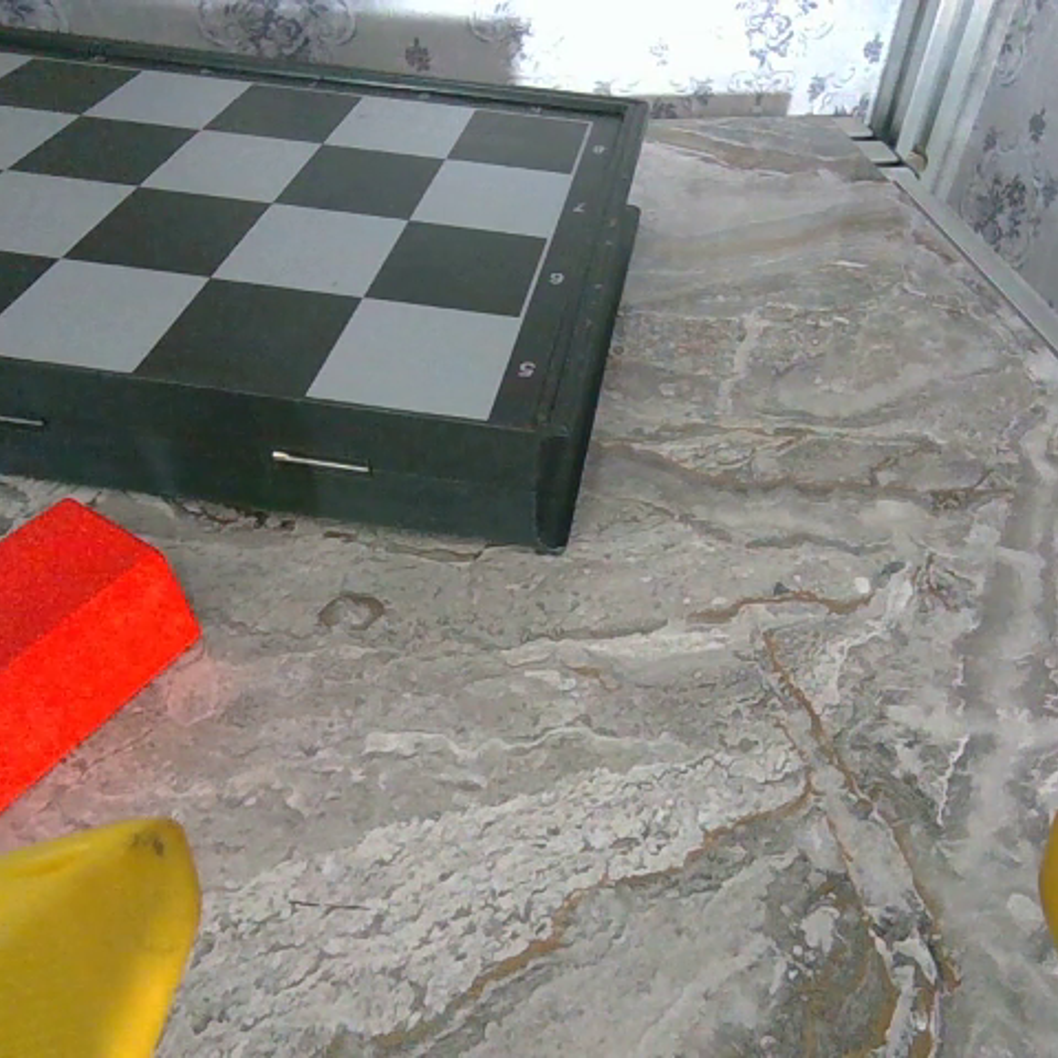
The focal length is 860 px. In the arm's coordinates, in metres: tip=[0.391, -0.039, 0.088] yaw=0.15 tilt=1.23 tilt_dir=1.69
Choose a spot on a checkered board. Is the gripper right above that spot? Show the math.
Checkered board: at (146, 230)
Where the gripper would land: (597, 1041)
Gap right in the image ≈ -0.123 m
Gap up in the image ≈ 0.180 m
Image right, in the arm's axes = (cos(yaw), sin(yaw)) = (cos(0.15), sin(0.15)) = (0.989, 0.149)
Image up, in the arm's axes = (-sin(yaw), cos(yaw)) = (-0.149, 0.989)
Move = gap right × image right + gap up × image up = -0.123 × (0.989, 0.149) + 0.180 × (-0.149, 0.989) = (-0.148, 0.160) m
Target = tip + move = (0.391, -0.039) + (-0.148, 0.160) = (0.243, 0.121) m
Length of the move = √((-0.148)² + 0.160²) = 0.218 m
Lined up (within 0.02 m)? 0.218 ≥ 0.02, so no
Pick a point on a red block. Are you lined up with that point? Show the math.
Red block: at (27, 649)
Where the gripper would land: (597, 1041)
Gap right in the image ≈ -0.104 m
Gap up in the image ≈ 0.054 m
Image right, in the arm's axes = (cos(yaw), sin(yaw)) = (cos(0.15), sin(0.15)) = (0.989, 0.149)
Image up, in the arm's axes = (-sin(yaw), cos(yaw)) = (-0.149, 0.989)
Move = gap right × image right + gap up × image up = -0.104 × (0.989, 0.149) + 0.054 × (-0.149, 0.989) = (-0.111, 0.038) m
Target = tip + move = (0.391, -0.039) + (-0.111, 0.038) = (0.280, -0.001) m
Length of the move = √((-0.111)² + 0.038²) = 0.117 m
Lined up (within 0.02 m)? 0.117 ≥ 0.02, so no
